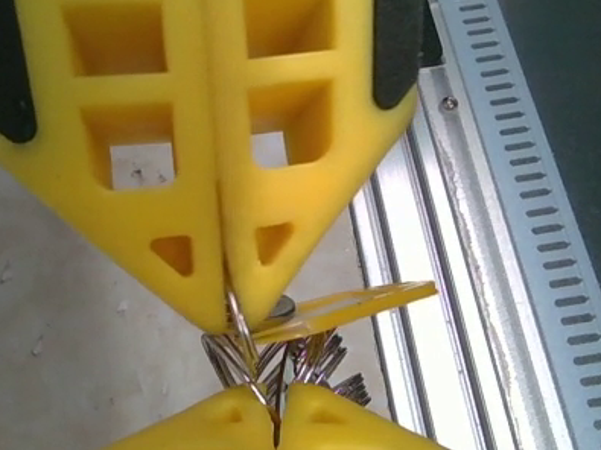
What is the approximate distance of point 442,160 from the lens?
37.6 centimetres

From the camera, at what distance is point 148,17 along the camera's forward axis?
0.065 m

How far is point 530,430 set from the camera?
324 millimetres

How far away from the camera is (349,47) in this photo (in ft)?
0.228

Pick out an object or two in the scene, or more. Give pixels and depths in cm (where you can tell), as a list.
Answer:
- keyring (248,354)
- yellow-headed key (359,303)
- slotted metal rail (511,212): 36.4 cm

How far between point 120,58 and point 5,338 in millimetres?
326

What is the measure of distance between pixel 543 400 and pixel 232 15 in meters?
0.320

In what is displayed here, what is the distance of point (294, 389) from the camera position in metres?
0.089

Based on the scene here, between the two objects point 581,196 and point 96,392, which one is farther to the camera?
point 581,196

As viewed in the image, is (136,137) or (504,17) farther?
(504,17)

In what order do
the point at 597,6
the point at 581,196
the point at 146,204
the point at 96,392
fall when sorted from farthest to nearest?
the point at 597,6 → the point at 581,196 → the point at 96,392 → the point at 146,204

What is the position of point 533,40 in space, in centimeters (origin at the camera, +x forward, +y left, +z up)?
(40.3, -15.6, 12.4)

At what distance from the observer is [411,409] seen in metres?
0.330

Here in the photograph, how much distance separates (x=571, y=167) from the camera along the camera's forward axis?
372 mm

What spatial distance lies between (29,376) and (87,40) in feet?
1.057

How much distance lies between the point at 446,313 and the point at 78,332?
0.214m

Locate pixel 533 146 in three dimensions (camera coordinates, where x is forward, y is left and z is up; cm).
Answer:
(37.7, -14.5, 4.9)

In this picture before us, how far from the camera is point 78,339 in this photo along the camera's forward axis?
0.347 metres
